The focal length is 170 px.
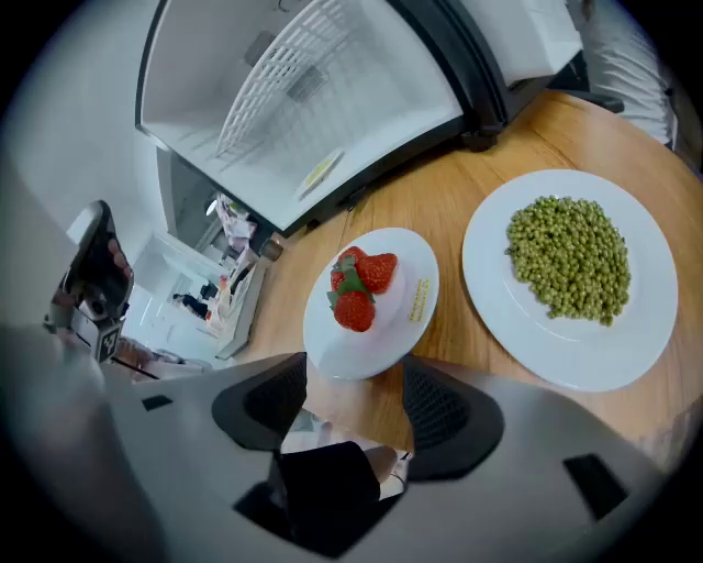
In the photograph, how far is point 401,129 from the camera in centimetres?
18.6

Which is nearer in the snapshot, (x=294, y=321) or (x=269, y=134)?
(x=294, y=321)

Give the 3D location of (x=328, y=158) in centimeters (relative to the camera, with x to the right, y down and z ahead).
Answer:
(-5.4, -26.6, 32.4)

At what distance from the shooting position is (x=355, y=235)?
23.5cm

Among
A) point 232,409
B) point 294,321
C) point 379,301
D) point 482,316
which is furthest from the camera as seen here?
point 294,321

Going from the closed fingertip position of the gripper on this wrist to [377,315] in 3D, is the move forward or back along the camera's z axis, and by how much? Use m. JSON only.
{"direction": "forward", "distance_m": 0.028}

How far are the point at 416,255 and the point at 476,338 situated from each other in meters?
0.076

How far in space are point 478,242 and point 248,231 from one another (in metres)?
1.283

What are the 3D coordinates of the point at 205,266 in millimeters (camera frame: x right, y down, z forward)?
(-2692, -206, 2460)

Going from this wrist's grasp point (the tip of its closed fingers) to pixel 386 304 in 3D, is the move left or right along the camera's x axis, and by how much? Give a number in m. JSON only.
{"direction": "right", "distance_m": 0.034}

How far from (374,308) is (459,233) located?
0.098 metres

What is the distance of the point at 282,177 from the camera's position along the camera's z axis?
1.211 ft

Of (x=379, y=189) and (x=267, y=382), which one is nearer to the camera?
(x=267, y=382)

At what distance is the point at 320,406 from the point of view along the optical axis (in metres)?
0.136

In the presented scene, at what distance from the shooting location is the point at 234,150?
0.272 m

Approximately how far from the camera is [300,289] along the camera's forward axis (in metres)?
0.273

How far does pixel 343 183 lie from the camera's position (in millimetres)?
244

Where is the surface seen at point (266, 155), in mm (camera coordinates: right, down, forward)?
(-220, -311, 338)

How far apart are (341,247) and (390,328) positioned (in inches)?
6.24

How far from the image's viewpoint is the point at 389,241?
0.546 ft

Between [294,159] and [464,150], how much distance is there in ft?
1.371

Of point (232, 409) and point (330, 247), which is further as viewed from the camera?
point (330, 247)

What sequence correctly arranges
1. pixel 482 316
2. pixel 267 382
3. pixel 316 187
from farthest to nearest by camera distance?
1. pixel 316 187
2. pixel 482 316
3. pixel 267 382

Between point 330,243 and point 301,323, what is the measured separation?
0.138 metres

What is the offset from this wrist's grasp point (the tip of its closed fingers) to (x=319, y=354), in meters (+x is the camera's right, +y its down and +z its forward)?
(-0.025, 0.020, 0.043)

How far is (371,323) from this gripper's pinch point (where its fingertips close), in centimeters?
3.7

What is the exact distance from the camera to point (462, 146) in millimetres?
166
